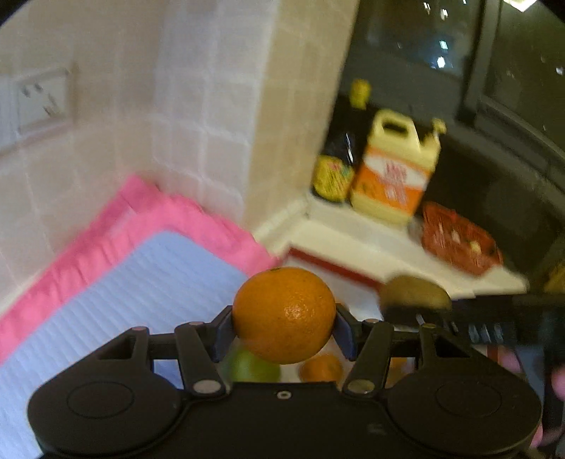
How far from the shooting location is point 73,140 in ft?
0.79

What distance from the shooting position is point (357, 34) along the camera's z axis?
0.41 meters

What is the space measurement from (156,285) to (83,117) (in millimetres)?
253

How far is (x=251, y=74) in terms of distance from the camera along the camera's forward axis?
25.2cm

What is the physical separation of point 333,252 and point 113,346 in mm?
462

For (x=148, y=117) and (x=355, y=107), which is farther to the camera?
(x=355, y=107)

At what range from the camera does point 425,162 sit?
1.455ft

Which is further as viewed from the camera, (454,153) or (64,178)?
(454,153)

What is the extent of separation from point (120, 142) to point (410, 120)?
51.8 centimetres

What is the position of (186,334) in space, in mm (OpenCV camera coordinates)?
(-36, 33, 90)

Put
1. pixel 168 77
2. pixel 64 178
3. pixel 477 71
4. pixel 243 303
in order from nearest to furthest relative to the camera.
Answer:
pixel 243 303 → pixel 64 178 → pixel 168 77 → pixel 477 71

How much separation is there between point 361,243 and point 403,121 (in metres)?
0.27

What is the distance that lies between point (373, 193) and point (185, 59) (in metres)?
0.43

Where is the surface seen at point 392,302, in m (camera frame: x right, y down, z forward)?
(0.080, 0.041, 0.182)

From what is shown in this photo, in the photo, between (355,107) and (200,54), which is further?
(355,107)

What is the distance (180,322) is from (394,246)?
439 mm

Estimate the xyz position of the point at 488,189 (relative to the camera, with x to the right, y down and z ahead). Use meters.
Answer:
(0.448, -0.127, 0.443)

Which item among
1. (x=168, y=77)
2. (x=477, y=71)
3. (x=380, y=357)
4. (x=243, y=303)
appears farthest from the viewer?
(x=477, y=71)

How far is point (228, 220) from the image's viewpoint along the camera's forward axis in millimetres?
375

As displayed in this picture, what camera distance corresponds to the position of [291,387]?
60 millimetres

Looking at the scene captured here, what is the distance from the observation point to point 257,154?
0.33 m

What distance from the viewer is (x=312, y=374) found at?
0.799 feet

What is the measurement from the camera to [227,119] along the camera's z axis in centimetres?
29.6
